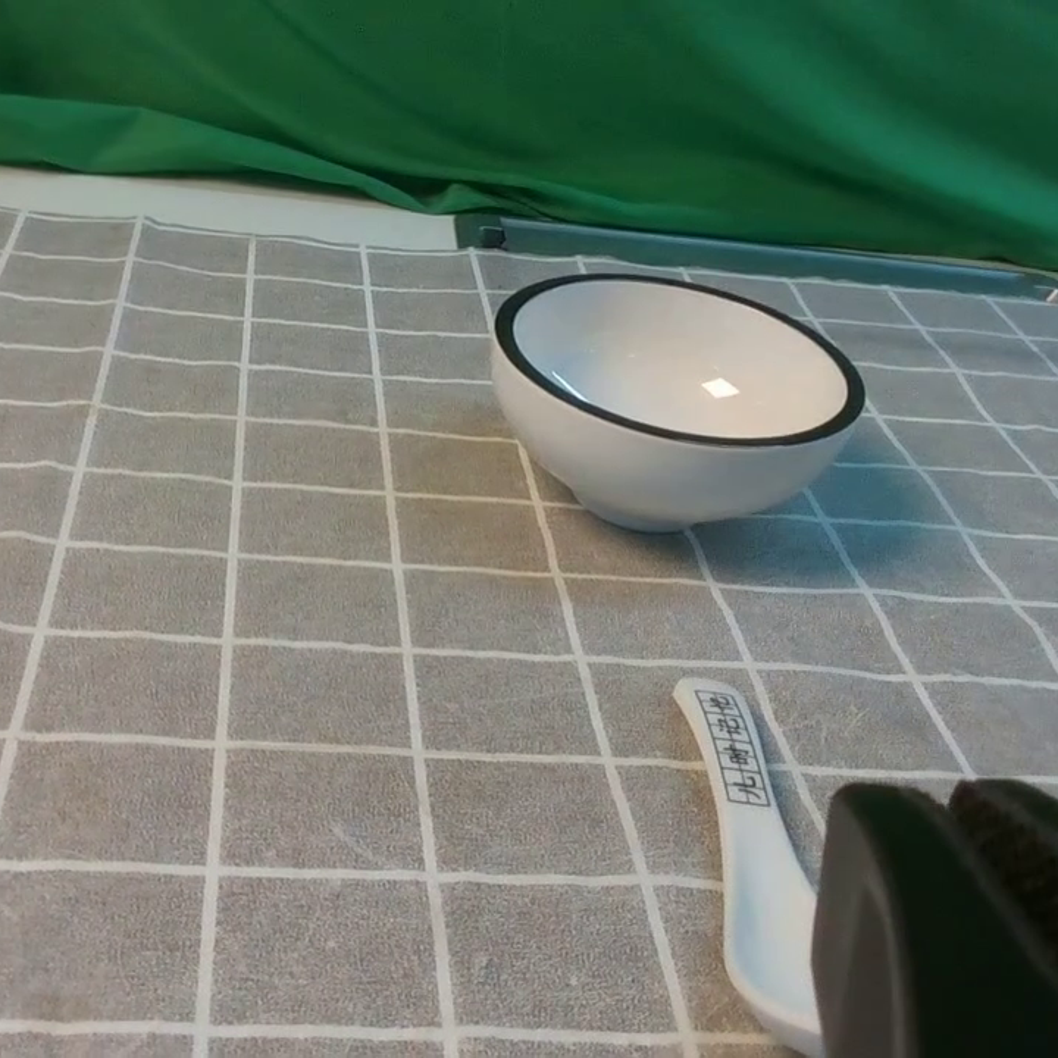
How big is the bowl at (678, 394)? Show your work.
Physical span ≈ 11.0 cm
Edges: (500, 403), (863, 403)
Apparent span = 863 − 500 = 363 px
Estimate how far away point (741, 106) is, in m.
0.609
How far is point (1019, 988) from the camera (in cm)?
8.6
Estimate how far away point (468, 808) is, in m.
0.312
